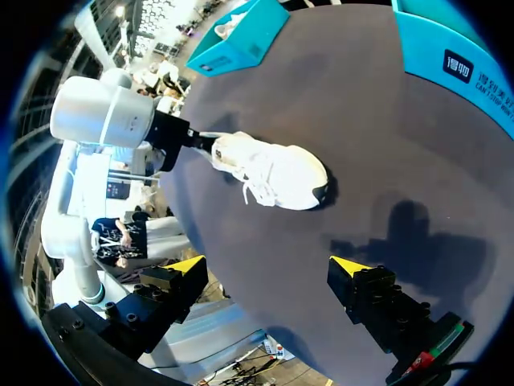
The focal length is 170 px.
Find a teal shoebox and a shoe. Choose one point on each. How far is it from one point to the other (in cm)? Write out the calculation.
Teal shoebox: pixel (217, 56), depth ≈ 39.1 cm
Shoe: pixel (284, 177), depth ≈ 24.3 cm
Difference across the image ≈ 47.2 cm
Depth difference = 39.1 − 24.3 = 14.8 cm
Distance = √(difference across the image² + depth difference²) = √(47.2² + 14.8²) = 49.5 cm
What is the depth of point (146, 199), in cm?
367.1
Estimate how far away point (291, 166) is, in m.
0.240
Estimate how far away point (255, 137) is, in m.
0.383
